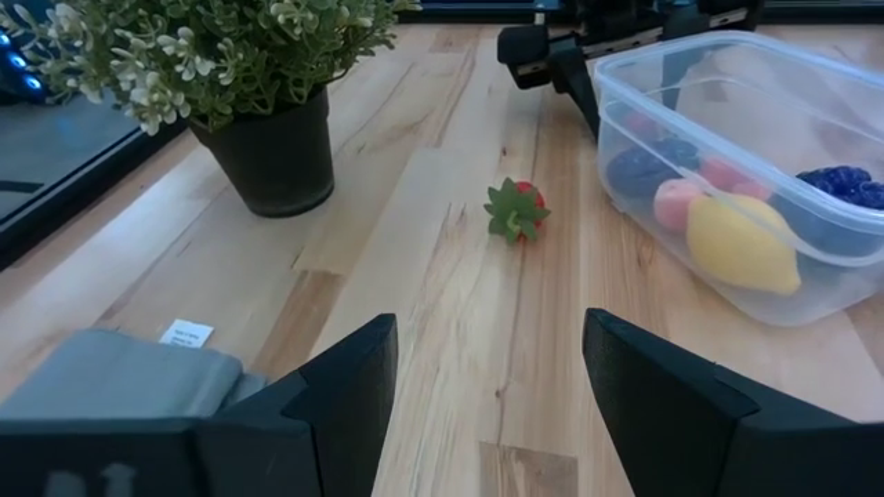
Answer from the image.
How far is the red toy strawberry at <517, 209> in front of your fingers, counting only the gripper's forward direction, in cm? 16.1 centimeters.
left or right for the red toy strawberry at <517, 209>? Right.
